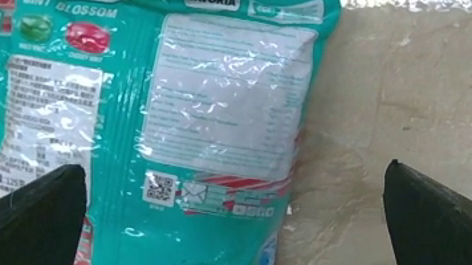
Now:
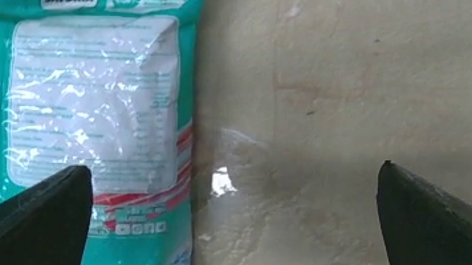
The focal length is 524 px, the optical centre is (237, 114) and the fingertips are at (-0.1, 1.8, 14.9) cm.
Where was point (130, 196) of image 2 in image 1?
[251, 181]
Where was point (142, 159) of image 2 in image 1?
[268, 150]
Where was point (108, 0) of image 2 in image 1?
[249, 7]
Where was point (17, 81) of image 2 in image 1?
[162, 66]
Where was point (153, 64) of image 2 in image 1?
[292, 68]
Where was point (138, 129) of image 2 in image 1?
[269, 122]
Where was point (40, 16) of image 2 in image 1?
[186, 12]
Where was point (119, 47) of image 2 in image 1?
[265, 49]
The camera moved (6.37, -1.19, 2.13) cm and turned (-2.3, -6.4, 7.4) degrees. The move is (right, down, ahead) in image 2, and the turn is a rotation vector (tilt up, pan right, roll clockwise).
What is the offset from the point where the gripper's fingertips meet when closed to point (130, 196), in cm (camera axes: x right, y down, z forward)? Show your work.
Match in image 1: (251, 181)
Lens distortion: small
Corrected for the turn = (251, 181) rotated by (2.3, 6.4, -7.4) degrees = (317, 154)
Disparity in x = 317 - 130 = 187 px
Pixels from centre = 317 - 237 = 80 px
Depth = (focal length · move right - pixels from centre · move ahead) / disparity = (524 · 6.37 - 80 · 2.13) / 187 = (3337.88 - 170.4) / 187 = 3167.48 / 187 = 16.9 cm
Right of the camera = (x - centre x) · depth / focal length = (130 - 237) · 16.9 / 524 = -3.5 cm
Down from the camera = (y - centre y) · depth / focal length = (196 - 114) · 16.9 / 524 = 2.6 cm
Offset = (right, down, depth) - fingertips = (-3.5, 2.6, 16.9) - (-0.1, 1.8, 14.9) = (-3.4, 0.8, 2.0) cm
Between the fingers? no
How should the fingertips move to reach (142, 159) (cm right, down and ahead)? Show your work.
Match in image 1: (268, 150)
Lens distortion: small
Corrected for the turn = (268, 150) rotated by (2.3, 6.4, -7.4) degrees = (330, 121)
Disparity in x = 330 - 142 = 188 px
Pixels from centre = 330 - 237 = 93 px
Depth = (focal length · move right - pixels from centre · move ahead) / disparity = (524 · 6.37 - 93 · 2.13) / 188 = (3337.88 - 198.09) / 188 = 3139.79 / 188 = 16.7 cm
Right of the camera = (x - centre x) · depth / focal length = (142 - 237) · 16.7 / 524 = -3.0 cm
Down from the camera = (y - centre y) · depth / focal length = (159 - 114) · 16.7 / 524 = 1.4 cm
Offset = (right, down, depth) - fingertips = (-3.0, 1.4, 16.7) - (-0.1, 1.8, 14.9) = (-2.9, -0.4, 1.8) cm
Between the fingers? maybe
